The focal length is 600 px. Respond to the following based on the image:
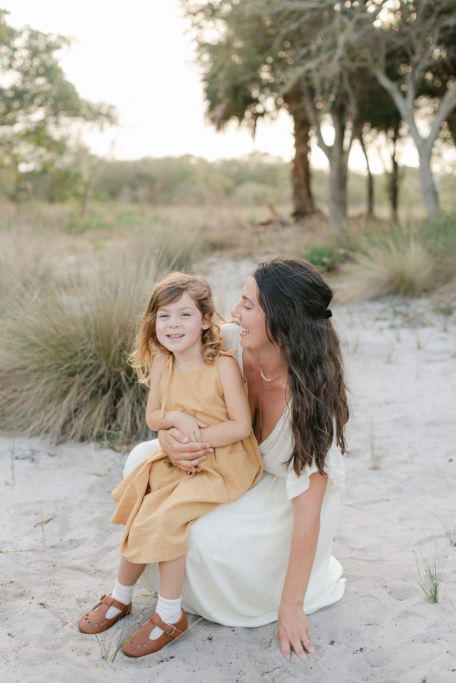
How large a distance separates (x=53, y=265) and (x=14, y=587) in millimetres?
4108

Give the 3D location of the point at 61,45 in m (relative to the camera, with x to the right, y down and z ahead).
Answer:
(-4.83, -8.58, 17.39)

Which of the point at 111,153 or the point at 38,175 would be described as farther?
the point at 38,175

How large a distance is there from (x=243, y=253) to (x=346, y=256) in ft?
6.49

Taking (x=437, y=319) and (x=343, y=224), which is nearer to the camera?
(x=437, y=319)

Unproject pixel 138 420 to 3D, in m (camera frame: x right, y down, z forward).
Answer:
(-0.58, 0.51, 3.87)

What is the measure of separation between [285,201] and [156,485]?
92.4 feet

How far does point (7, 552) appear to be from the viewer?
8.83 feet

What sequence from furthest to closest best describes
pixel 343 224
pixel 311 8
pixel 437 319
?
1. pixel 343 224
2. pixel 311 8
3. pixel 437 319

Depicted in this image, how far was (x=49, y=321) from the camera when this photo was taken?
4074 millimetres

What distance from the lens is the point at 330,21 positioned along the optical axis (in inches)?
410

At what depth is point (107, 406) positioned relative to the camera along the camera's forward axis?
3910mm

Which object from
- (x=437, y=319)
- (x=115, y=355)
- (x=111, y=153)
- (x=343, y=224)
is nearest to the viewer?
(x=115, y=355)

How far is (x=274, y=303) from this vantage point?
205 cm

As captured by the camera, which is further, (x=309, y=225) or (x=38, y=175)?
(x=38, y=175)

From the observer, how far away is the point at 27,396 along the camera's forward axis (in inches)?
160

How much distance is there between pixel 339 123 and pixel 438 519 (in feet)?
35.2

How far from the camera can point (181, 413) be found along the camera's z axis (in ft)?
7.18

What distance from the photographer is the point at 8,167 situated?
18203 mm

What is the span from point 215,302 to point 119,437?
1.07m

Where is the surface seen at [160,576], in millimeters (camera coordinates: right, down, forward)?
(-240, 834, 2125)

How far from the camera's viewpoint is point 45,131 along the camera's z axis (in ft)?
59.8

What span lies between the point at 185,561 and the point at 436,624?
2.98 feet
